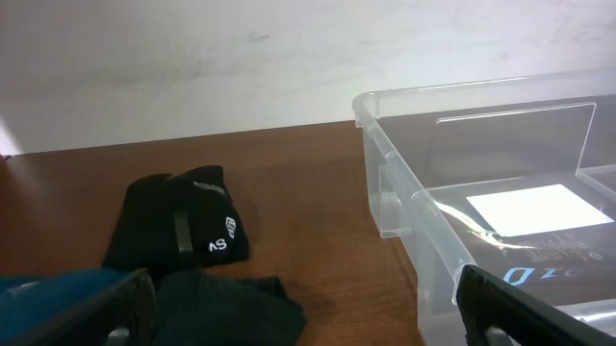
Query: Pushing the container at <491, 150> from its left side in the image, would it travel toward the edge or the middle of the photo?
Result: the edge
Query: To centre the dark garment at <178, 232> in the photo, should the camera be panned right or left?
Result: left
